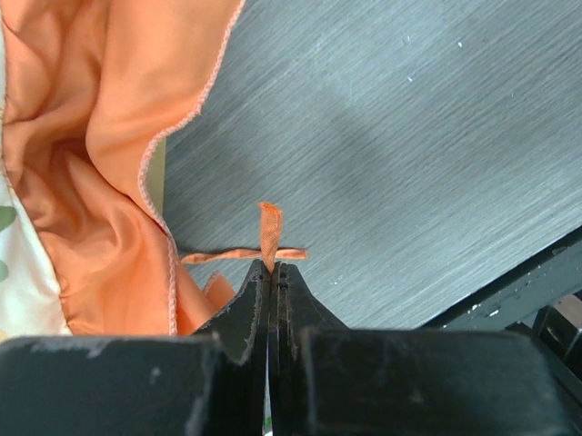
distance camera to pixel (78, 167): 0.146 m.
viewer distance to pixel (480, 200): 0.283 m.
3D distance between pixel (280, 300) and pixel (182, 184): 0.174 m.
